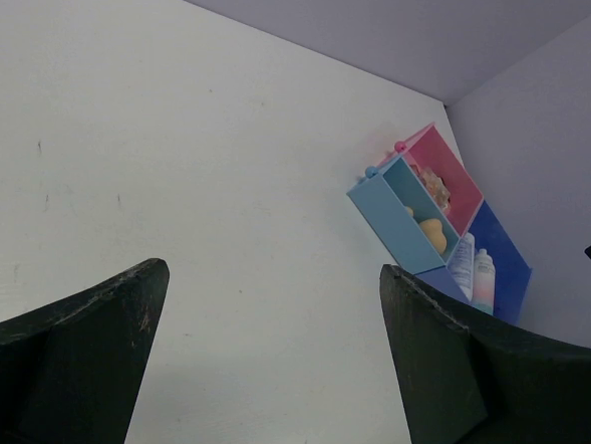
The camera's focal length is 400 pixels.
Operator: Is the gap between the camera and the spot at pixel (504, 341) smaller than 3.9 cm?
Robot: No
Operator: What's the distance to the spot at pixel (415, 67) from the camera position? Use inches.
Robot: 31.4 in
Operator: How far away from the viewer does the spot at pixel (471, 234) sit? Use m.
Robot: 0.697 m
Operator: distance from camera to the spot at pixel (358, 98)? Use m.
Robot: 0.724 m
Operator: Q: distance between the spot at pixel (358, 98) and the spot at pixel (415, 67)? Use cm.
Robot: 17.0 cm
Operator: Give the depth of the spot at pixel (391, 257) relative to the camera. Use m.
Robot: 0.621 m
